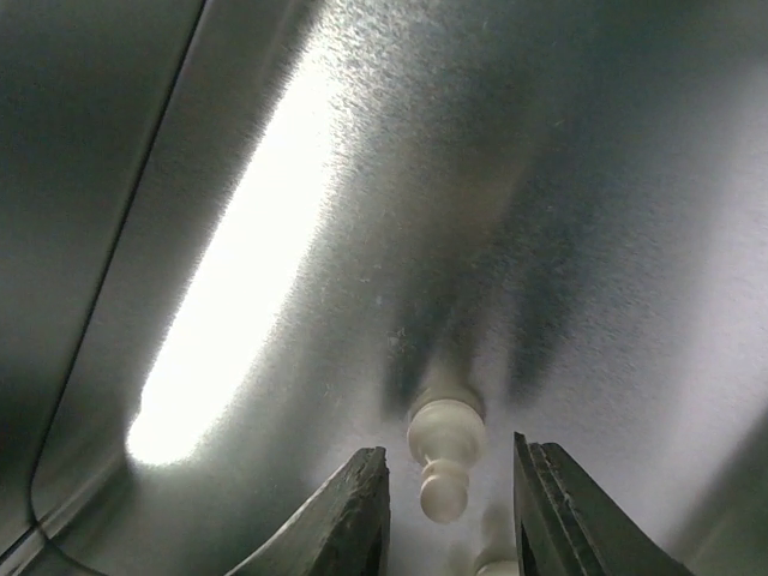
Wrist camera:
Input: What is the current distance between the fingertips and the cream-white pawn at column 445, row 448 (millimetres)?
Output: 7 millimetres
